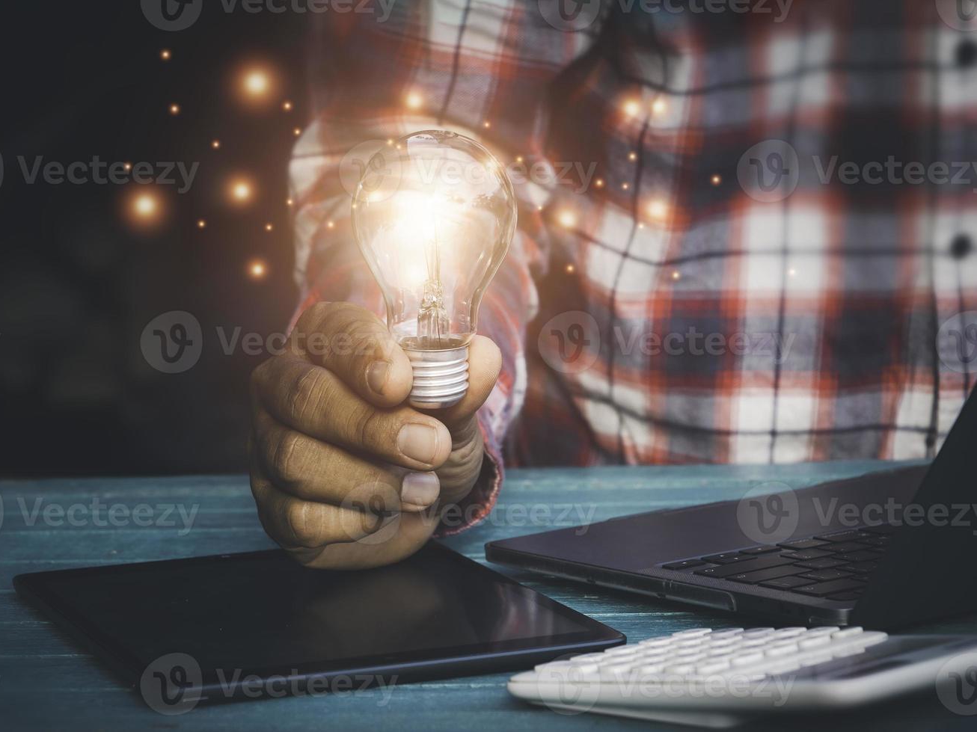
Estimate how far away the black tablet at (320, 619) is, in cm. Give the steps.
Endpoints: (14, 581), (625, 638)
Physical size ≈ 19.2 cm
Size in pixels = √((625 − 14)² + (638 − 581)²) = 614 px
Focal length ≈ 2850 px
Depth = focal length × physical size ÷ size in pixels = 2850 × 19.2 ÷ 614 = 89.1 cm
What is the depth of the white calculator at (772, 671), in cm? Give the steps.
Endpoints: (508, 683), (976, 668)
Physical size ≈ 13.7 cm
Size in pixels = √((976 − 508)² + (683 − 668)²) = 468 px
Depth = focal length × physical size ÷ size in pixels = 2850 × 13.7 ÷ 468 = 83.4 cm
